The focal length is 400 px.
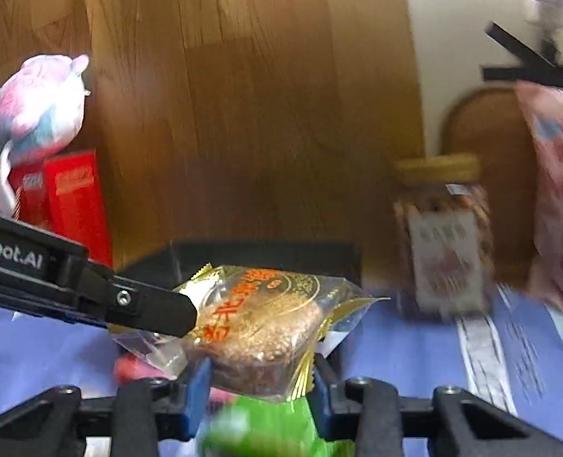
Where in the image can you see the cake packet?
[262,330]

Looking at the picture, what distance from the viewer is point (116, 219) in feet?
1.760

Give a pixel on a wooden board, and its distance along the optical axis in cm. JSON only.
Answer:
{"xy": [243, 76], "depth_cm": 43.5}

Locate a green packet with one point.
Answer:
(273, 435)

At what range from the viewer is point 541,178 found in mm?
348

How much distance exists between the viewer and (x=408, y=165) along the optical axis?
0.357m

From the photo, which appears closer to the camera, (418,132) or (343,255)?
(343,255)

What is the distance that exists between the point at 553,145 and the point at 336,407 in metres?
0.359

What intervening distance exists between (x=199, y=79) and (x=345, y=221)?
236 mm

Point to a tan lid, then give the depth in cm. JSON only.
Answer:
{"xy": [439, 169], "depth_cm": 34.0}

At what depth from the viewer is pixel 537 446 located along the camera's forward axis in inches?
2.18

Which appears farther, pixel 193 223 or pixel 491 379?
pixel 193 223

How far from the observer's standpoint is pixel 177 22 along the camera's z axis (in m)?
0.434

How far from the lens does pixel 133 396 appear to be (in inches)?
3.17

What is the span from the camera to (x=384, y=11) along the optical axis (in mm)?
376

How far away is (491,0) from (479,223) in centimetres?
25.2

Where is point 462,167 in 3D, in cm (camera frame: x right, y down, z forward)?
(16.0, -5.6, 33.5)

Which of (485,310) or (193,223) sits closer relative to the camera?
(485,310)

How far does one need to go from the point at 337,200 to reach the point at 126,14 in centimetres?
35.8

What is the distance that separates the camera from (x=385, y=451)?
0.205ft

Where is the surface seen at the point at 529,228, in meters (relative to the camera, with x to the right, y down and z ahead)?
(0.268, -0.005, 0.382)

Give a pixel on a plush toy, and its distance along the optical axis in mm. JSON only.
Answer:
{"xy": [29, 106], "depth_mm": 385}
